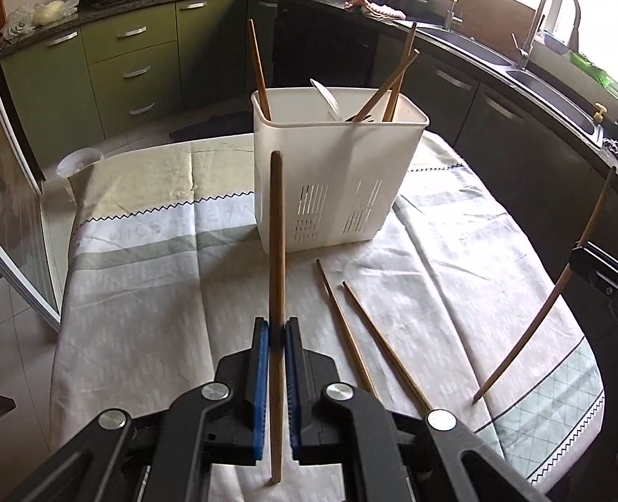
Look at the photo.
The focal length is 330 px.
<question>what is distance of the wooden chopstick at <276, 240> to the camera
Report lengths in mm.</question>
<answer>119 mm</answer>
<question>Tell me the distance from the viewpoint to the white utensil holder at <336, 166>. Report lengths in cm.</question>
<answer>26 cm</answer>
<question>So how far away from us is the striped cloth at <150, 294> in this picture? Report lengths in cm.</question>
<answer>29 cm</answer>
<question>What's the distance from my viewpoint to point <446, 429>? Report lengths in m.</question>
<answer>0.06 m</answer>
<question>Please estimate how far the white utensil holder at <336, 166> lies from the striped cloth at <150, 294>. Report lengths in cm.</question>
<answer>21 cm</answer>
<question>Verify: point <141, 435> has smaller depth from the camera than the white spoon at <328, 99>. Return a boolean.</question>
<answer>true</answer>
